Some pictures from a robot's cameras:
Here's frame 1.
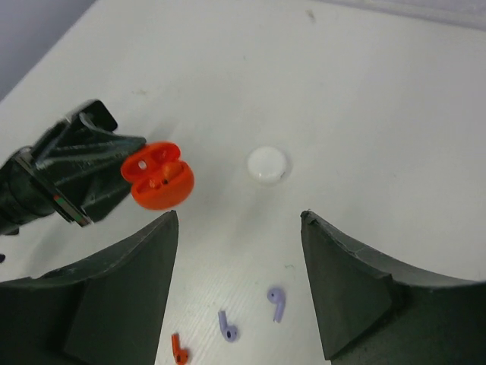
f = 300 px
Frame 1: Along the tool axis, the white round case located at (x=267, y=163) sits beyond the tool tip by 15.8 cm.
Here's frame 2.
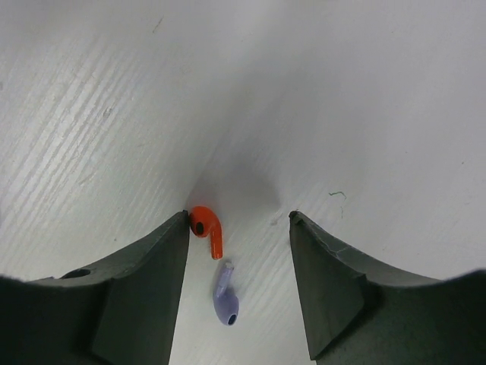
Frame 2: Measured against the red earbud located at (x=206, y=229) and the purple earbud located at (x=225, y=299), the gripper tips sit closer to the red earbud.
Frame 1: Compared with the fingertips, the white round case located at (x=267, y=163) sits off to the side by 3.2 cm to the right.
